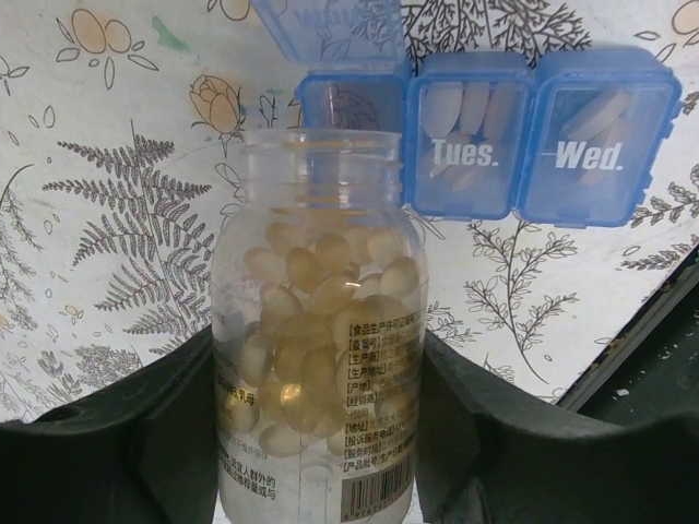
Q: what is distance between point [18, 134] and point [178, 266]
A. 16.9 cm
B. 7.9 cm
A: B
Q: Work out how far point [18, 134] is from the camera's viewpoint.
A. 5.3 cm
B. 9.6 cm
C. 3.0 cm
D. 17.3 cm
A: D
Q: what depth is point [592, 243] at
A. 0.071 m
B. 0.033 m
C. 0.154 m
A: C
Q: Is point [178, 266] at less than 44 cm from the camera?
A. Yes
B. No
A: A
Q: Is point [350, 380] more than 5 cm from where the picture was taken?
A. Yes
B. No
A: A
